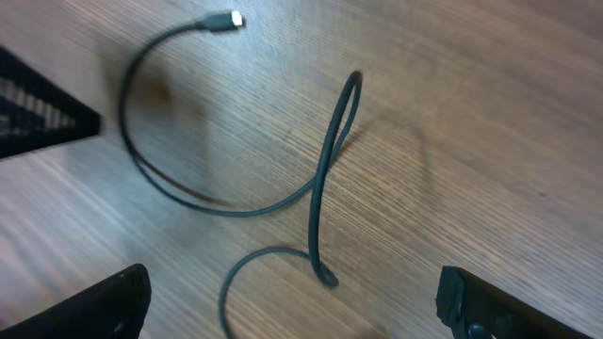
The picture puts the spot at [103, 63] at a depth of 0.272 m.
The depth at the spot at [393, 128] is 0.213 m.
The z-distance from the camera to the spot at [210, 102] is 0.247 m.
